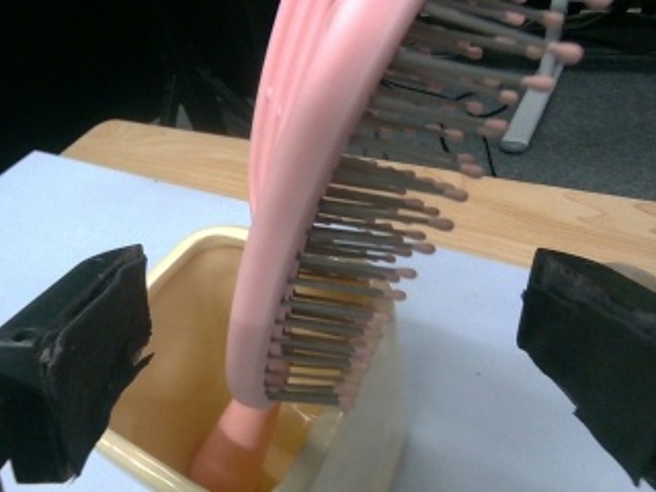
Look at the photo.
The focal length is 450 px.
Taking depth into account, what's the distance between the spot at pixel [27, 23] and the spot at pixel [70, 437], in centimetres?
About 129.8 centimetres.
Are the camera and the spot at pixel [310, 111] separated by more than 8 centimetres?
No.
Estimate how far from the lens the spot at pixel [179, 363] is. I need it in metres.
About 0.172 metres.
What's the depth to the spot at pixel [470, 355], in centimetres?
About 23.1 centimetres.
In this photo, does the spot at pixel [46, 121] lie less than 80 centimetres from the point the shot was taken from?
No.
